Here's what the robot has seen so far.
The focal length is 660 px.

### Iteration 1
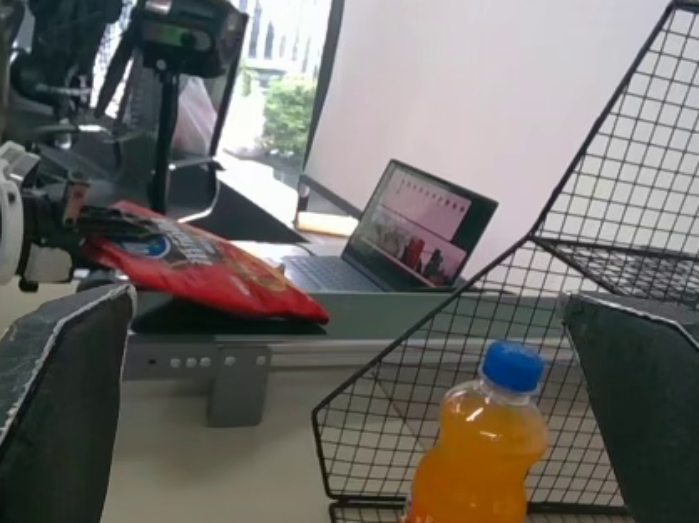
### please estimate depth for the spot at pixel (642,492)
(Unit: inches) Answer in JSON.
{"answer_in": 3.4}

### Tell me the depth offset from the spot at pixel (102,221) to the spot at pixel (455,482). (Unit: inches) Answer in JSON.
{"answer_in": -5.2}

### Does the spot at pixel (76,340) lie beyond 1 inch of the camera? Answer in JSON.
{"answer": true}


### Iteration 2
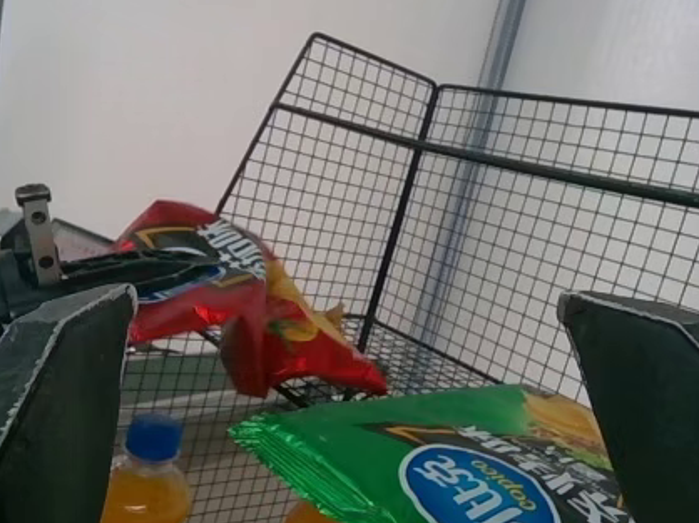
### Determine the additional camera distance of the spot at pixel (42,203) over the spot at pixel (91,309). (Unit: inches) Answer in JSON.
{"answer_in": 7.0}

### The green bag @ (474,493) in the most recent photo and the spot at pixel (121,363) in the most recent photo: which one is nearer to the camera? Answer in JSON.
{"answer": "spot at pixel (121,363) in the most recent photo"}

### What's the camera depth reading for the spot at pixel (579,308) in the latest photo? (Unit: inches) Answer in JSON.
{"answer_in": 4.0}

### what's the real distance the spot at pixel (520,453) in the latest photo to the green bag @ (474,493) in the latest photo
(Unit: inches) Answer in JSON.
{"answer_in": 1.7}

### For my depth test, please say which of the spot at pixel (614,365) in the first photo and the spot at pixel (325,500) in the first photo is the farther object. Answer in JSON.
{"answer": "spot at pixel (325,500) in the first photo"}

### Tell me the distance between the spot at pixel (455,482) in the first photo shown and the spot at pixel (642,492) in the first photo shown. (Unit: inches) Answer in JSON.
{"answer_in": 10.7}

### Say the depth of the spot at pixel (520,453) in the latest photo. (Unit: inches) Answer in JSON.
{"answer_in": 9.9}

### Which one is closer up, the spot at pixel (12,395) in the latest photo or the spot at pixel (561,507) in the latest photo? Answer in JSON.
{"answer": "spot at pixel (12,395) in the latest photo"}

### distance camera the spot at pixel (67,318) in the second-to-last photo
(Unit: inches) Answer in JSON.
{"answer_in": 3.1}

